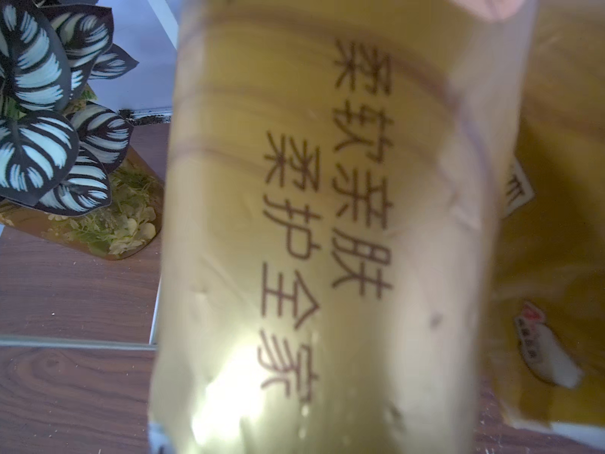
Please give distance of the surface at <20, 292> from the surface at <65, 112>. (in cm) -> 33.1
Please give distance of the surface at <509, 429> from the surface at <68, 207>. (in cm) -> 41.2
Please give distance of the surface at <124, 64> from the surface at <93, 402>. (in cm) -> 34.0
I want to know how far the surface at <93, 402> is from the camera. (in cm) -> 28.2
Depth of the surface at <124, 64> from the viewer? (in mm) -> 220
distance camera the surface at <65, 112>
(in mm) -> 185
